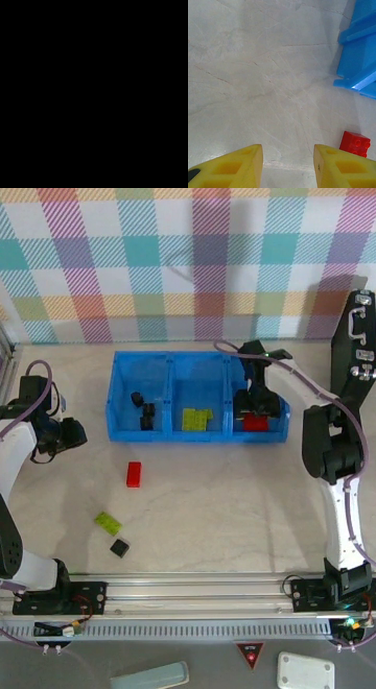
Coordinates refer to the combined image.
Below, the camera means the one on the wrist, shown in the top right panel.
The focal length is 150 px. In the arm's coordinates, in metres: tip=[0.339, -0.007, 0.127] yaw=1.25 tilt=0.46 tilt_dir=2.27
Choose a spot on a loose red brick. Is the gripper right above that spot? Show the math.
Loose red brick: at (355, 143)
Spot straight below the gripper: (266, 116)
Gap right in the image ~ 0.117 m
Gap up in the image ~ -0.041 m
Image right, in the arm's axes = (cos(yaw), sin(yaw)) = (cos(1.25), sin(1.25)) = (0.315, 0.949)
Image up, in the arm's axes = (-sin(yaw), cos(yaw)) = (-0.949, 0.315)
Move = gap right * image right + gap up * image up = 0.117 * (0.315, 0.949) + (-0.041) * (-0.949, 0.315) = (0.076, 0.098) m
Goal = tip + move = (0.339, -0.007) + (0.076, 0.098) = (0.415, 0.091) m
Length of the move = sqrt(0.076**2 + 0.098**2) = 0.124 m
Lined up (within 0.02 m)? 0.124 >= 0.02, so no
